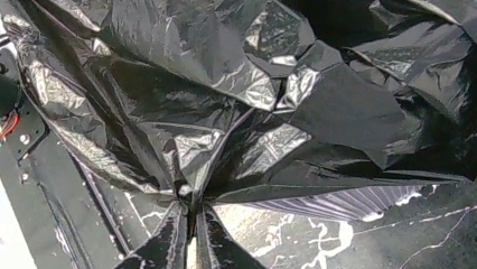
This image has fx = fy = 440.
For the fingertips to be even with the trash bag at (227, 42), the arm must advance 1 in.
